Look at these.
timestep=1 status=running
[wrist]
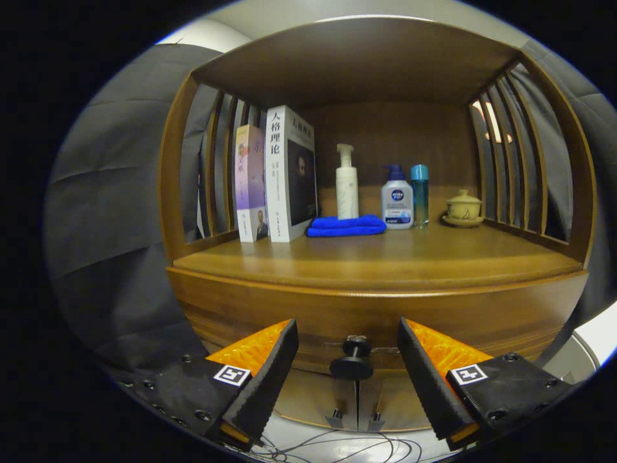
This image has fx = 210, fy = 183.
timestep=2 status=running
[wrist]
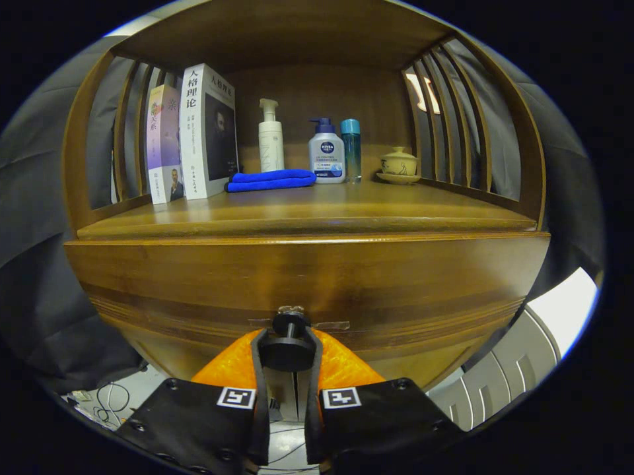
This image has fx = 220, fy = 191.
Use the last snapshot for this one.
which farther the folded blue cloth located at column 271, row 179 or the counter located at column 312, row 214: the folded blue cloth
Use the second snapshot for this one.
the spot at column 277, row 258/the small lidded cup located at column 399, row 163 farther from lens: the small lidded cup located at column 399, row 163
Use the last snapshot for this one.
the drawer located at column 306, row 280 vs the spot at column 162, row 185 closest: the drawer located at column 306, row 280
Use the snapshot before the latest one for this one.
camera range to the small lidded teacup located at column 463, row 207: 31.2 centimetres
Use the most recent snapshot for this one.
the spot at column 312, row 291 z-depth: 15.0 centimetres
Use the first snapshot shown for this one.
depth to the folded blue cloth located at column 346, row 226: 34.6 centimetres
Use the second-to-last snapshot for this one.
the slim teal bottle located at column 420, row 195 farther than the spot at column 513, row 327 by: 25.2 centimetres
